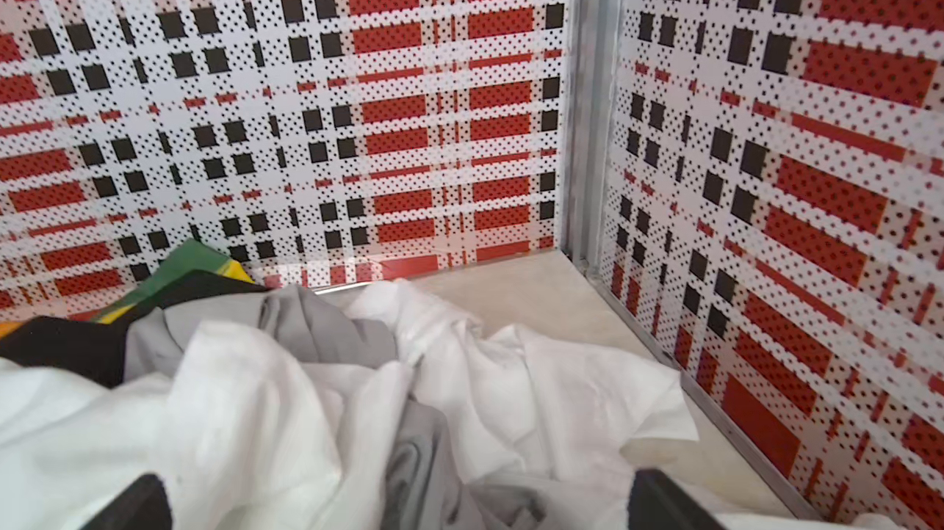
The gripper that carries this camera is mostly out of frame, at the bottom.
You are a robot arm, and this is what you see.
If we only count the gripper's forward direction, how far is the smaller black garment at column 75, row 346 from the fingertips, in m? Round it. 0.19 meters
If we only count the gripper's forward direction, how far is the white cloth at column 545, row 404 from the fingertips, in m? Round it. 0.16 meters
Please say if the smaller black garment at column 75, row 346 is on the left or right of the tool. left
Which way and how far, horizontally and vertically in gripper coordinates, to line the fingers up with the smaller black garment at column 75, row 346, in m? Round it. 0.21 meters left and 0.12 meters down
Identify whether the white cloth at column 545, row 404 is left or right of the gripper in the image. right
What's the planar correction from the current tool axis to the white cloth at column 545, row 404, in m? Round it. 0.09 meters right and 0.14 meters down
